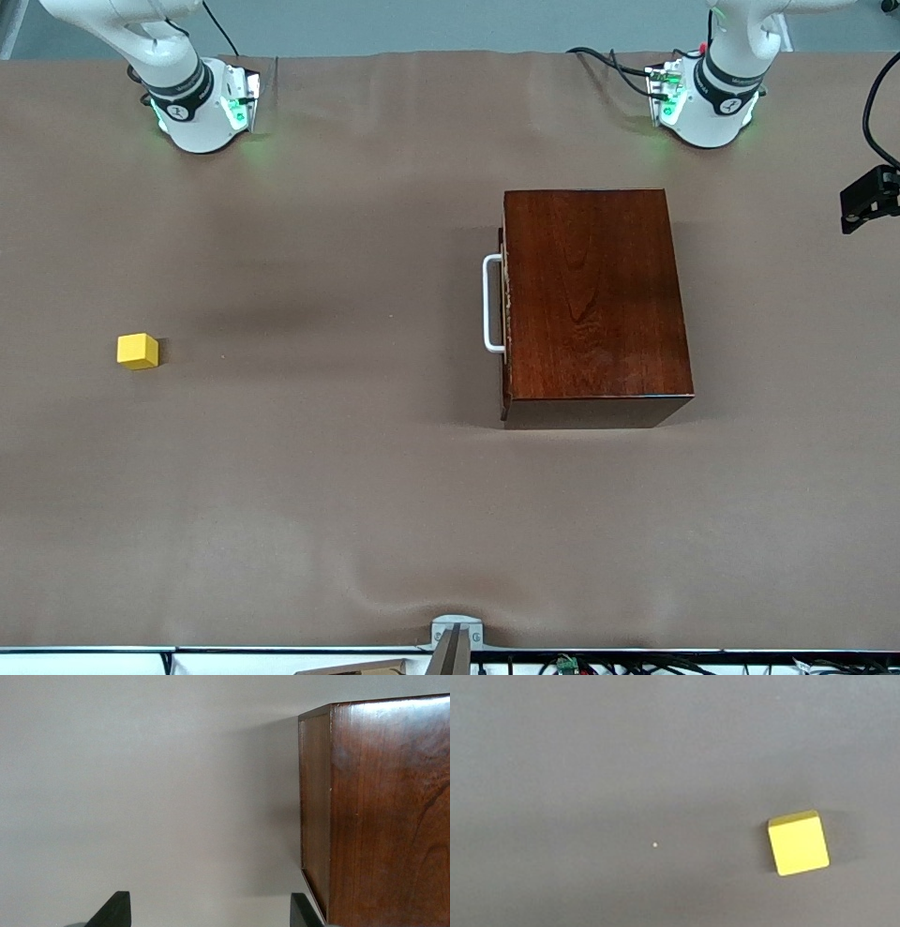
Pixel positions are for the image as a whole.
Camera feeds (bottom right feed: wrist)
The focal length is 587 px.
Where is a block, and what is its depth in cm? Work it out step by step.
Location: (799, 846)
Opposite edges: (791, 815), (804, 872)
Apparent size = sqrt((804 - 791)^2 + (872 - 815)^2) = 58 px
Actual size ≈ 5.6 cm
Distance = focal length * actual size / apparent size = 587 * 5.6 / 58 = 56.7 cm
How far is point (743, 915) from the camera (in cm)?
61.3
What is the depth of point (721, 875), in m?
0.61
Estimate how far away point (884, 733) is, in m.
0.58
